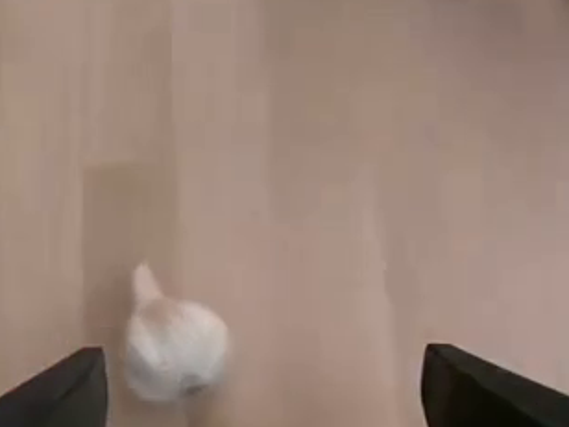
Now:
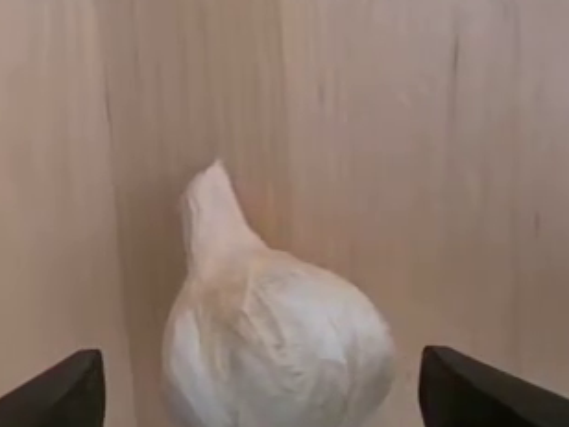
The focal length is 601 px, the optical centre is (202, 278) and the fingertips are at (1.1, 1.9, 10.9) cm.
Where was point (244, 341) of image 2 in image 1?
[169, 323]
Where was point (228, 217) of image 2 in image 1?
[152, 286]
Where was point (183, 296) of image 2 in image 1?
[136, 313]
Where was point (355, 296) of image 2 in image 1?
[215, 314]
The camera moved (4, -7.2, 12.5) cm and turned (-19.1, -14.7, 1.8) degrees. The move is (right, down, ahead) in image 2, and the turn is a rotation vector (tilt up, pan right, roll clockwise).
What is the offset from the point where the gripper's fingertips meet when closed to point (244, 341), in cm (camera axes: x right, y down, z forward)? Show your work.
In image 1: (169, 323)
Lens distortion: small
Corrected for the turn = (169, 323) rotated by (19.1, 14.7, -1.8) degrees = (326, 115)
Shift in y = 115 - 341 = -226 px
Pixels from centre = 115 - 278 = -163 px
Depth = (focal length * move down - pixels from centre * move ahead) / shift = (601 * (-7.2) - (-163) * 12.5) / (-226) = (-4327.2 - (-2037.5)) / (-226) = -2289.7 / (-226) = 10.1 cm
Right of the camera = (x - centre x) * depth / focal length = (244 - 202) * 10.1 / 601 = 0.7 cm
Down from the camera = (y - centre y) * depth / focal length = (341 - 278) * 10.1 / 601 = 1.1 cm
From the fingertips = (right, down, depth) - fingertips = (0.7, 1.1, 10.1) - (1.1, 1.9, 10.9) = (-0.4, -0.8, -0.8) cm
Between the fingers? maybe
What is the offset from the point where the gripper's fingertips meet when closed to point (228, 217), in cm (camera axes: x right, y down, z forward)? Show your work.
In image 1: (152, 286)
Lens distortion: small
Corrected for the turn = (152, 286) rotated by (19.1, 14.7, -1.8) degrees = (307, 76)
Shift in y = 76 - 217 = -141 px
Pixels from centre = 76 - 278 = -202 px
Depth = (focal length * move down - pixels from centre * move ahead) / shift = (601 * (-7.2) - (-202) * 12.5) / (-141) = (-4327.2 - (-2525)) / (-141) = -1802.2 / (-141) = 12.8 cm
Right of the camera = (x - centre x) * depth / focal length = (228 - 202) * 12.8 / 601 = 0.6 cm
Down from the camera = (y - centre y) * depth / focal length = (217 - 278) * 12.8 / 601 = -1.3 cm
From the fingertips = (right, down, depth) - fingertips = (0.6, -1.3, 12.8) - (1.1, 1.9, 10.9) = (-0.5, -3.2, 1.9) cm
Between the fingers? no
